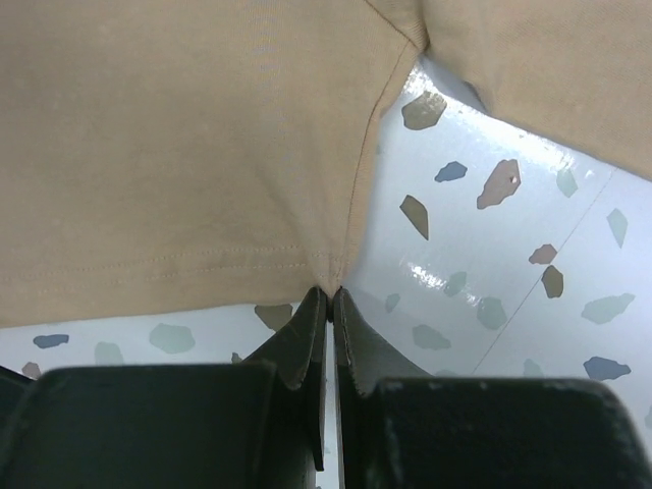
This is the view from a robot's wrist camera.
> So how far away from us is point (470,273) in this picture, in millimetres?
Around 158 mm.
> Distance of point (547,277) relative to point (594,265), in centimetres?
Roughly 2 cm.
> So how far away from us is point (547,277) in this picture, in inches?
6 in.
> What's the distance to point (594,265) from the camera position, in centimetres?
That's 16 cm.
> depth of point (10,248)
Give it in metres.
I'd say 0.16 m.
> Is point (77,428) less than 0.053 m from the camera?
yes
